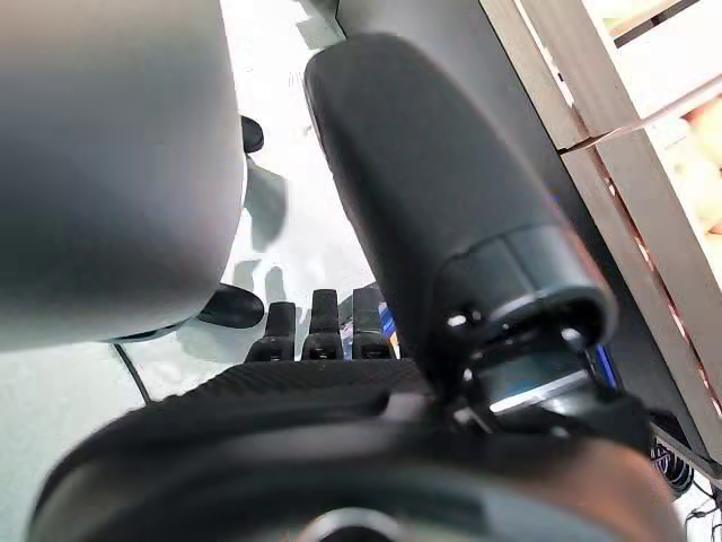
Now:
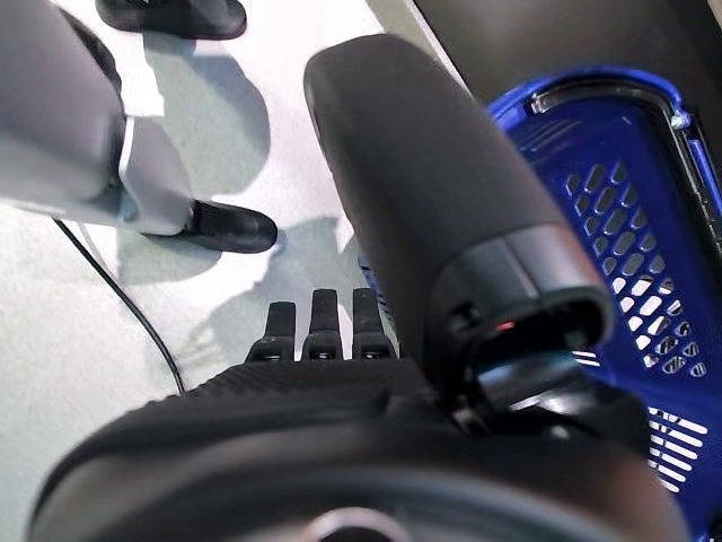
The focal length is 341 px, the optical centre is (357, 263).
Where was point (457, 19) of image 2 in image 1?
out of view
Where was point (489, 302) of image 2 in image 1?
on the gripper
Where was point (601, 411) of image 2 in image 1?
on the gripper
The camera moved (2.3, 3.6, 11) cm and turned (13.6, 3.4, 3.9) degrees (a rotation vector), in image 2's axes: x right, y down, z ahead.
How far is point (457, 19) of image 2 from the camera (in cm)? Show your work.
Match in image 1: out of view, so can't triangulate
Estimated depth ≈ 53.5 cm
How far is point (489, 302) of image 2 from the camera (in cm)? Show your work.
Match in image 1: it moves with the camera, so can't triangulate
Estimated depth ≈ 5.1 cm
